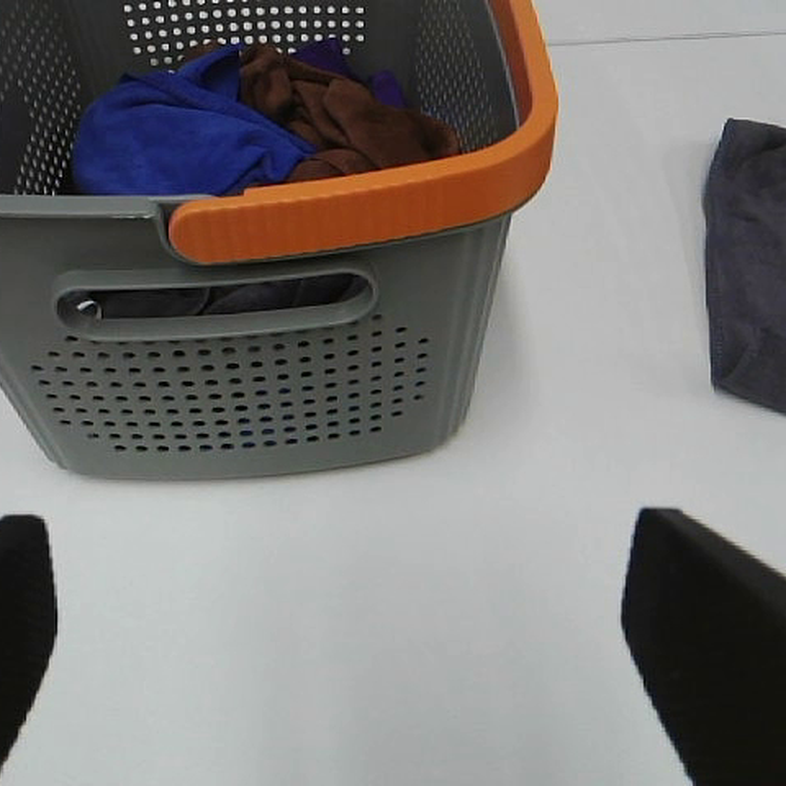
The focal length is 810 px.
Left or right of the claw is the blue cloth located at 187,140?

left

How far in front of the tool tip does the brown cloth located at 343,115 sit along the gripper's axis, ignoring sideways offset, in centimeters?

39.1

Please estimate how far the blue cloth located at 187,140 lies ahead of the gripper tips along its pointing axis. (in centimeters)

39.5

